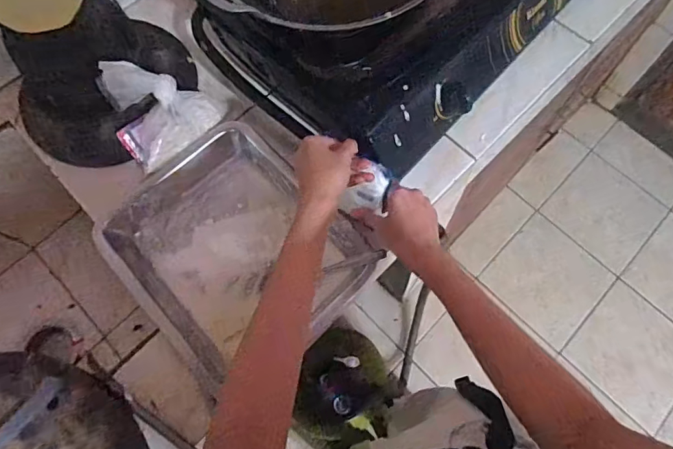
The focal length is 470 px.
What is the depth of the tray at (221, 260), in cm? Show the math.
Edges: (175, 350), (349, 219)
Actual span ≈ 28.1 cm
Span in pixels = √((349 - 175)² + (350 - 219)²) = 218 px
Distance from the camera = focal length · actual span / span in pixels = 470 · 28.1 / 218 = 60.6 cm
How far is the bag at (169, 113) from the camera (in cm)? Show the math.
Edges: (116, 105), (228, 105)
Actual span ≈ 14.2 cm
Span in pixels = 228 - 116 = 112 px
Distance from the camera = focal length · actual span / span in pixels = 470 · 14.2 / 112 = 59.6 cm
